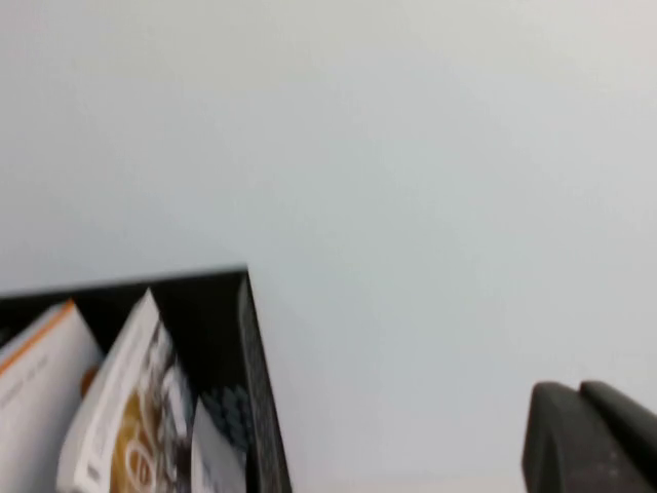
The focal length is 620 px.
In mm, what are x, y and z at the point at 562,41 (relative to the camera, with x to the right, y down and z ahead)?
(186, -172, 496)

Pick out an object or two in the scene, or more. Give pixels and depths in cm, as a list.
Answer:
- book stand (258, 381): 56.4 cm

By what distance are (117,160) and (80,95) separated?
5.9 centimetres

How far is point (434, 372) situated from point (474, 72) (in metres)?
0.279

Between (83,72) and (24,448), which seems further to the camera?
(83,72)

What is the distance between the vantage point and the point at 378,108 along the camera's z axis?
51.4 cm

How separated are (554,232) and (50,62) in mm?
446

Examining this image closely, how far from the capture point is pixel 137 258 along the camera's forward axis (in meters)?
0.563

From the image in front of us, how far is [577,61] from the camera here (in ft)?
1.644

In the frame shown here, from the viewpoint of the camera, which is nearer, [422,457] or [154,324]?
[154,324]

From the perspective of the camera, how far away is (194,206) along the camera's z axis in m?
0.545

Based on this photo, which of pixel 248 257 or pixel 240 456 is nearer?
pixel 248 257

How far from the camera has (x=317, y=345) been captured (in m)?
0.595

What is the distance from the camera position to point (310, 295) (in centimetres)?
57.5

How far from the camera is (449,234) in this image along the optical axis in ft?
1.814

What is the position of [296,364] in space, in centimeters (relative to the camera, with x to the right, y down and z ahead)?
(-2.9, 10.1, 60.3)

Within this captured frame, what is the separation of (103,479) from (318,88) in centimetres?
32.8

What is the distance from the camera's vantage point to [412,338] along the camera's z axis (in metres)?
0.591
